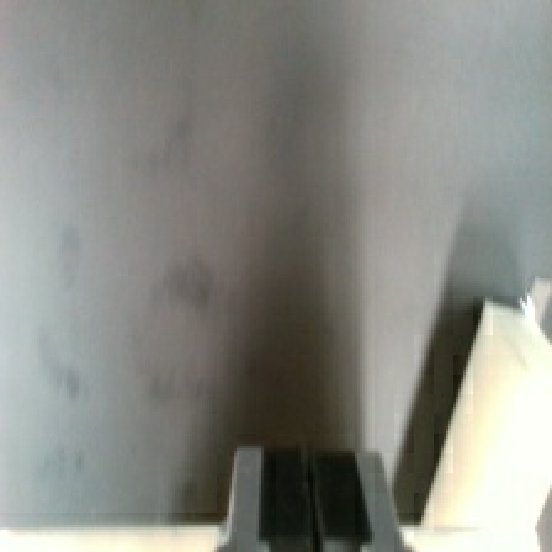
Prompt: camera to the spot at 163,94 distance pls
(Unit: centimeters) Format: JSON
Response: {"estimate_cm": 12.6}

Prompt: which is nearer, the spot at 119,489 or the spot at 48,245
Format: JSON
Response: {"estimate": "spot at 48,245"}

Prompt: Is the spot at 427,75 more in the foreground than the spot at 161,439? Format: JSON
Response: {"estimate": true}

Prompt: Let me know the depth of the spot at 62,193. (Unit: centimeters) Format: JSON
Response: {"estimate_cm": 13.1}

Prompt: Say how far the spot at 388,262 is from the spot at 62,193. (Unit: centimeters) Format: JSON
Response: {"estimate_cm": 11.6}

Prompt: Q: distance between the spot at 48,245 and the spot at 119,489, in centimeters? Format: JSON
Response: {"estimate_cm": 6.6}

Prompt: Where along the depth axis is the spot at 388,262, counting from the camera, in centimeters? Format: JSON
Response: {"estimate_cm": 14.8}

